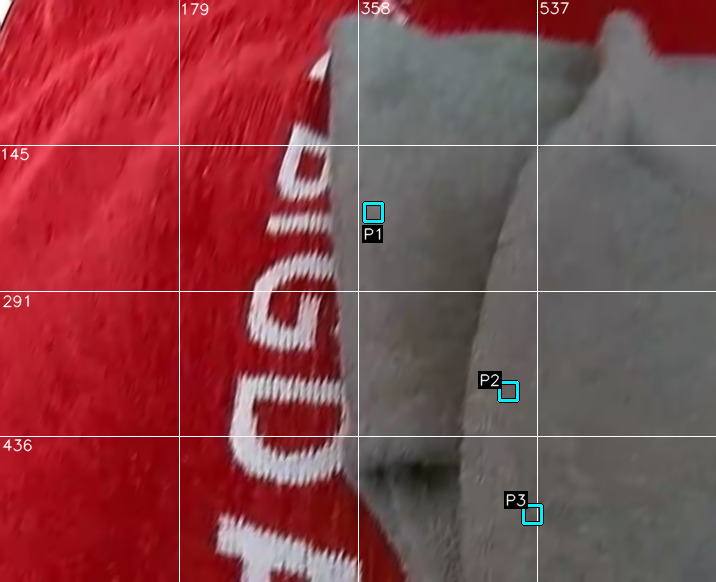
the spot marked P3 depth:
5.4 inches
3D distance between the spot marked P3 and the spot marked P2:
1.1 inches
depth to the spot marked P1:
7.1 inches
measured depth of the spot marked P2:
5.9 inches
